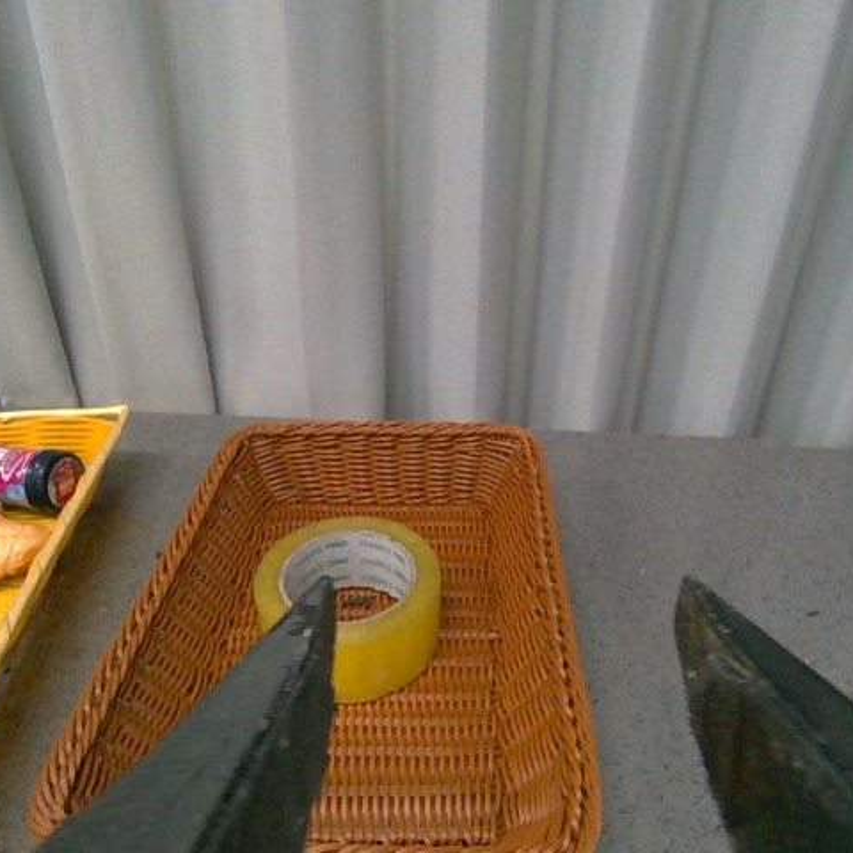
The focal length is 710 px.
In the wrist camera's image, what's the vertical gap between the tape and the gripper's pointing direction?
down 22.3 centimetres
For the tape, what's the left/right correction for the gripper?
left 3.6 centimetres
Current distance from fingertips to the brown basket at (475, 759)?
31.5 centimetres
Along the approach axis only, how far from the fingertips to the tape?
19.8 centimetres
